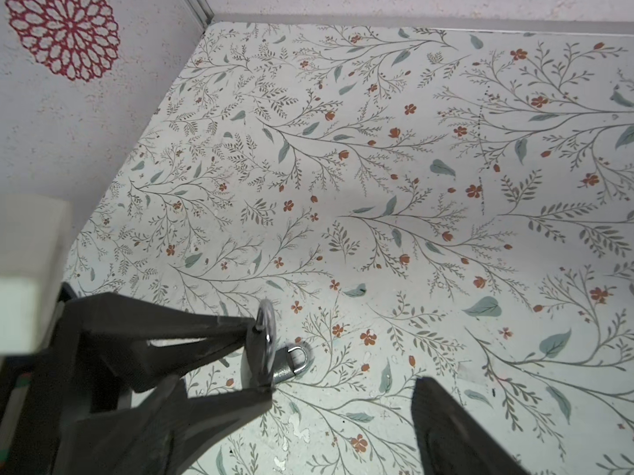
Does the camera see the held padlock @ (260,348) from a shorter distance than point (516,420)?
Yes.
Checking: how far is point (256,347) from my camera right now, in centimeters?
14.9
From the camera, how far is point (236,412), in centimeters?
12.9
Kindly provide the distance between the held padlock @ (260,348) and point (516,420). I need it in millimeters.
266
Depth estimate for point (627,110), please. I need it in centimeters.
33.8
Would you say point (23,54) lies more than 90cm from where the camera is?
No.
